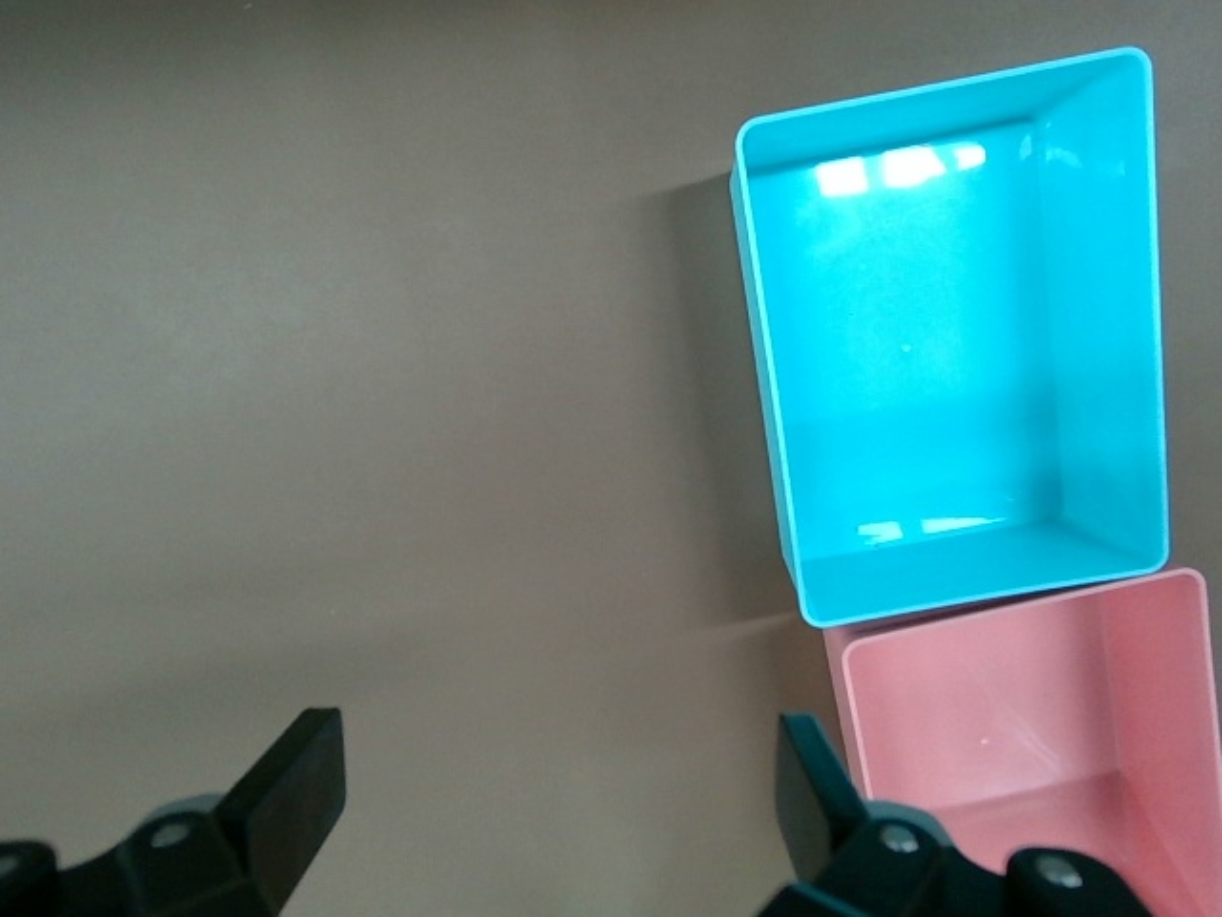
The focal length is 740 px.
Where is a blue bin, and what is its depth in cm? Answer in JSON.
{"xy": [948, 239], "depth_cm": 53.6}
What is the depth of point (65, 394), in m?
0.559
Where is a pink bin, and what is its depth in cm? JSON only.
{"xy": [1051, 721], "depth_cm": 60.6}
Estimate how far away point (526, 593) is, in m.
0.588
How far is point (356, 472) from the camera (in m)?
0.570
